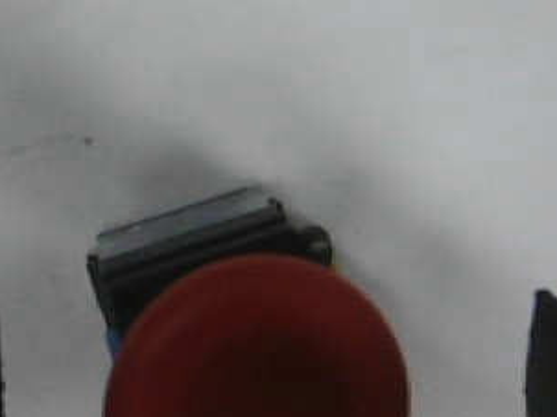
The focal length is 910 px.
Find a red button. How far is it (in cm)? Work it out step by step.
Location: (259, 388)
Edge pixels: (106, 409), (408, 409)
Apparent span = 408 - 106 = 302 px
True span: about 3.8 cm
Depth = focal length * true span / apparent span = 910 * 3.8 / 302 = 11.5 cm
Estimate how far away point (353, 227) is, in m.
0.192
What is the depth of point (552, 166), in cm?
20.0
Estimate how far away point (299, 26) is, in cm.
18.6
